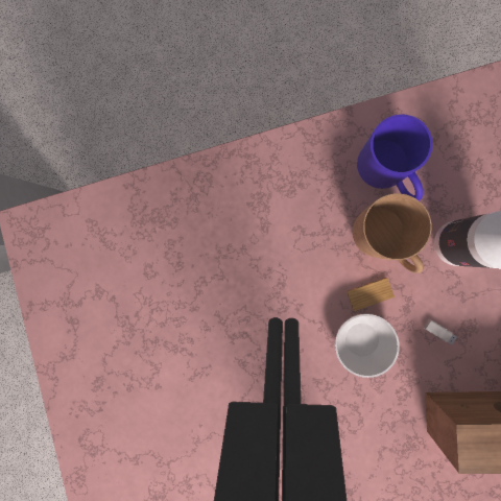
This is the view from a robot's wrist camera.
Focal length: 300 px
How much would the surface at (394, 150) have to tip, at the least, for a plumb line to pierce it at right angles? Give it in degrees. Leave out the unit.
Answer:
1
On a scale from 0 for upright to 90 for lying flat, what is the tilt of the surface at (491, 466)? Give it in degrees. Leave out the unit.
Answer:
90
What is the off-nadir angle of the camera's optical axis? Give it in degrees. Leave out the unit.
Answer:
8
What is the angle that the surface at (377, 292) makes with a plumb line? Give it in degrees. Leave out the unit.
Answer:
90
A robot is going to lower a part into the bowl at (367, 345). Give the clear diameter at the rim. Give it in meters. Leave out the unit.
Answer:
0.084
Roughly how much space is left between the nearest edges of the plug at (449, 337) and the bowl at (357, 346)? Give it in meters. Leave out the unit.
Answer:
0.053
